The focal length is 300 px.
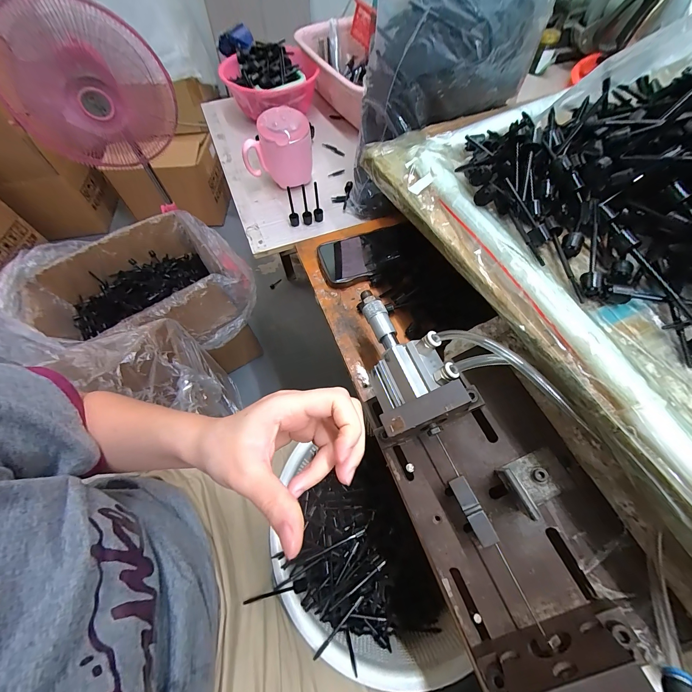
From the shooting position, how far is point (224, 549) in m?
0.39

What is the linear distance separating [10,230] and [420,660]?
6.447ft

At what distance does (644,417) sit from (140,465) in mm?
388

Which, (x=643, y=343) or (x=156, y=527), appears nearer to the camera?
(x=643, y=343)

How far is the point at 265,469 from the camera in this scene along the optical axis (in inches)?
7.07

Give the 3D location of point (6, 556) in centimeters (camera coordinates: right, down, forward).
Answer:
(-18.7, 11.6, 16.6)

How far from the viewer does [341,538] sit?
1.401 ft

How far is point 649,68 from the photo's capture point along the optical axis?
0.28 metres

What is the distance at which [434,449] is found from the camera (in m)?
0.29

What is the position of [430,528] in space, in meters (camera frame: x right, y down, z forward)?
(0.075, 0.162, 0.268)

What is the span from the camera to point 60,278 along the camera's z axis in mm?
862

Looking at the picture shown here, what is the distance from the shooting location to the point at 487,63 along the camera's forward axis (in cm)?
31.7

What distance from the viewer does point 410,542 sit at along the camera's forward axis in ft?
1.41

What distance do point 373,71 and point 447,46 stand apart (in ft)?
0.34

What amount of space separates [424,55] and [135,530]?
1.761 ft

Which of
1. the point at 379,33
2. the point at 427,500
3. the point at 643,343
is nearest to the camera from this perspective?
the point at 643,343

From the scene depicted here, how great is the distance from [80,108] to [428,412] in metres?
1.02

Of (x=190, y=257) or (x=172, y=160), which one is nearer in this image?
(x=190, y=257)

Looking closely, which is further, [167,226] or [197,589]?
[167,226]

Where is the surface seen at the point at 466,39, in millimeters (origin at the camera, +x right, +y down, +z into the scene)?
(124, -315, 309)

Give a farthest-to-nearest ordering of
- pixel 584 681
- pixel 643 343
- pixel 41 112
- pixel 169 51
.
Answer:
pixel 169 51 → pixel 41 112 → pixel 643 343 → pixel 584 681

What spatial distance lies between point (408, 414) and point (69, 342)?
0.78 meters

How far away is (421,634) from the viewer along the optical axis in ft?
1.41
